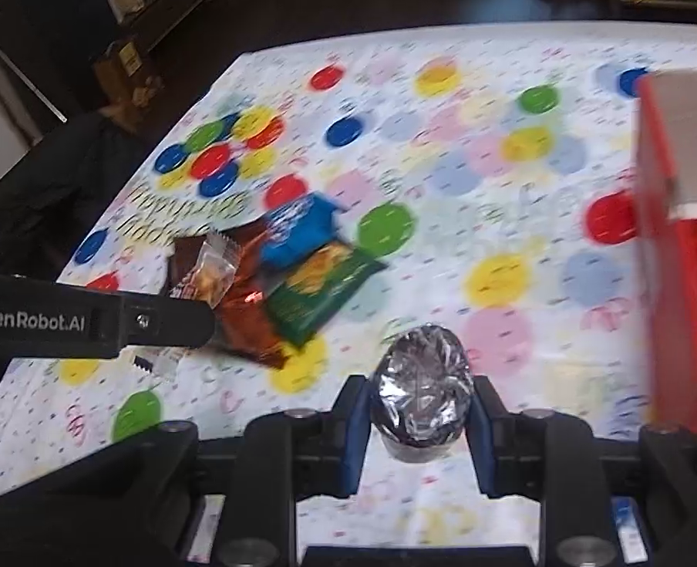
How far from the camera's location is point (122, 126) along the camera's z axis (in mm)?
737

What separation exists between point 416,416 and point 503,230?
29.1 cm

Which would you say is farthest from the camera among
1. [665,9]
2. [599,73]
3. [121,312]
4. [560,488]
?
[665,9]

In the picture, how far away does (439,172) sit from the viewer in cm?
45.5

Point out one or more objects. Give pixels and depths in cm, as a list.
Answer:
- foil-topped treat (421, 391): 13.5 cm
- green packet (321, 287): 39.8 cm

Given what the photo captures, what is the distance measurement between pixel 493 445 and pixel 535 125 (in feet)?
1.37

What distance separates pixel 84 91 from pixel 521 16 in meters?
1.85

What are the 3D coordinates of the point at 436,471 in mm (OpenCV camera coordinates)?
(47, 105, 305)

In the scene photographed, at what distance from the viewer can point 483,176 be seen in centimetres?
43.9

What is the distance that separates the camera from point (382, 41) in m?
0.63

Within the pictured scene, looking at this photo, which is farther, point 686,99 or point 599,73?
point 599,73

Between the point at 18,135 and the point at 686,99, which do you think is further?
the point at 18,135

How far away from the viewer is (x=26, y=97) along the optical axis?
7.039ft

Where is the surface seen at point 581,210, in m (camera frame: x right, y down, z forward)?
(0.167, -0.052, 0.388)

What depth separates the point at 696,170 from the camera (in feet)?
1.11

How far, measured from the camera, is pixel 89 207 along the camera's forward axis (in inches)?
26.85

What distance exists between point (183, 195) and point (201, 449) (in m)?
0.48

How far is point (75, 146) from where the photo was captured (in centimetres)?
68.4
